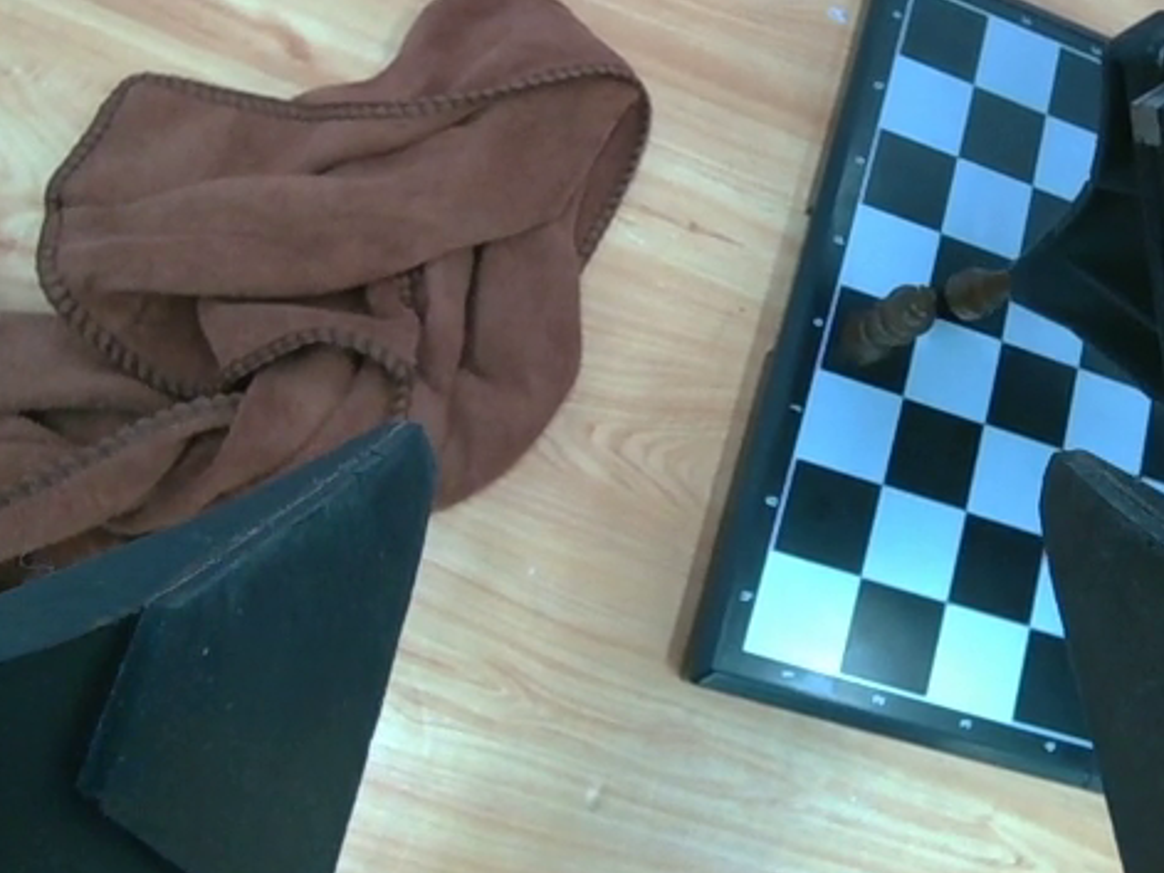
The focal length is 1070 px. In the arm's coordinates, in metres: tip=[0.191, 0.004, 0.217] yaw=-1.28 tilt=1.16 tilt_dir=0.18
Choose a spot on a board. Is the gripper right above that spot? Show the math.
Board: at (876, 607)
Where the gripper would land: (578, 555)
Gap right in the image ≈ 0.096 m
Gap up in the image ≈ -0.014 m
Image right, in the arm's axes = (cos(yaw), sin(yaw)) = (cos(-1.28), sin(-1.28)) = (0.287, -0.958)
Image up, in the arm's axes = (-sin(yaw), cos(yaw)) = (0.958, 0.287)
Move = gap right × image right + gap up × image up = 0.096 × (0.287, -0.958) + (-0.014) × (0.958, 0.287) = (0.014, -0.096) m
Target = tip + move = (0.191, 0.004) + (0.014, -0.096) = (0.205, -0.092) m
Length of the move = √(0.014² + (-0.096)²) = 0.097 m
Lined up (within 0.02 m)? 0.097 ≥ 0.02, so no
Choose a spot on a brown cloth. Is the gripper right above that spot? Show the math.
Brown cloth: at (315, 248)
Where the gripper would land: (578, 555)
Gap right in the image ≈ -0.086 m
Gap up in the image ≈ 0.082 m
Image right, in the arm's axes = (cos(yaw), sin(yaw)) = (cos(-1.28), sin(-1.28)) = (0.287, -0.958)
Image up, in the arm's axes = (-sin(yaw), cos(yaw)) = (0.958, 0.287)
Move = gap right × image right + gap up × image up = -0.086 × (0.287, -0.958) + 0.082 × (0.958, 0.287) = (0.054, 0.106) m
Target = tip + move = (0.191, 0.004) + (0.054, 0.106) = (0.245, 0.110) m
Length of the move = √(0.054² + 0.106²) = 0.119 m
Lined up (within 0.02 m)? 0.119 ≥ 0.02, so no
